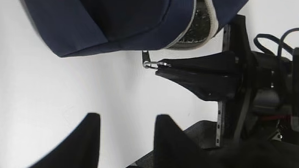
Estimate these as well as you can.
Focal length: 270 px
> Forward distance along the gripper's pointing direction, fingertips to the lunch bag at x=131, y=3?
9.9 centimetres along the approach axis.
